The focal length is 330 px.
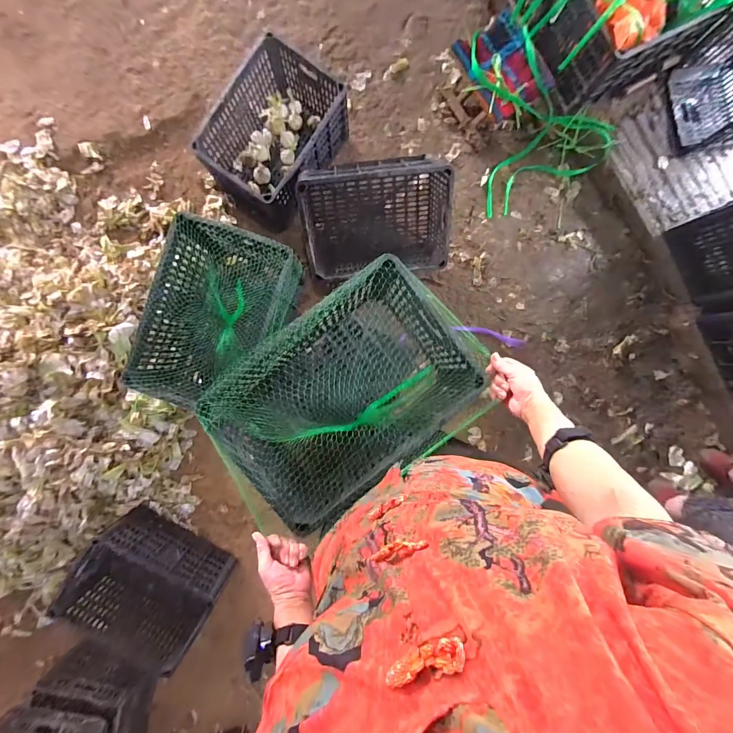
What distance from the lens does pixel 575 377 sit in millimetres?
1190

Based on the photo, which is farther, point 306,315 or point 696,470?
point 696,470

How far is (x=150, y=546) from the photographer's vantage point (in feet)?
3.538

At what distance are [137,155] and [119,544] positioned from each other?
1372 millimetres

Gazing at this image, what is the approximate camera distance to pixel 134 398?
1.124m

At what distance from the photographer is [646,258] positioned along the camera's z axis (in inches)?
44.61

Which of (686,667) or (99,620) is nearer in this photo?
(686,667)

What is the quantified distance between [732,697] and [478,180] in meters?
1.341

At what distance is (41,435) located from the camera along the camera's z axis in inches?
40.55

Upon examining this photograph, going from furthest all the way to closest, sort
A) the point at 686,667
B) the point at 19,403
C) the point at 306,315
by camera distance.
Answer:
the point at 19,403 > the point at 306,315 > the point at 686,667

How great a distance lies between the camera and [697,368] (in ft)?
3.657

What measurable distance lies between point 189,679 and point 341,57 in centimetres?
258.0

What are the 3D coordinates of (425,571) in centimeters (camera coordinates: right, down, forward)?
(4.2, 14.8, 23.5)

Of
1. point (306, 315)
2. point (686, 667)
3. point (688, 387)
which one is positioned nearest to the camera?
point (686, 667)

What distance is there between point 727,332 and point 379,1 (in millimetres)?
1641

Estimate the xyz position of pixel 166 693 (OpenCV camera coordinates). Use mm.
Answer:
(-836, 1368, 1366)

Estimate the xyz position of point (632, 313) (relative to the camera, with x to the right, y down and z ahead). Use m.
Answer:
(0.982, -0.194, 1.205)

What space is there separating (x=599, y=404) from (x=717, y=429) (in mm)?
357

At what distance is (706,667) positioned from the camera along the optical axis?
136 mm

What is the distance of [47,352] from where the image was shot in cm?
106.8

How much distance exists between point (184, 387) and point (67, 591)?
35.03 inches

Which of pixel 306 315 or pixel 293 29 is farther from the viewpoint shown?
pixel 293 29

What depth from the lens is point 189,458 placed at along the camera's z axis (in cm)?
118.6
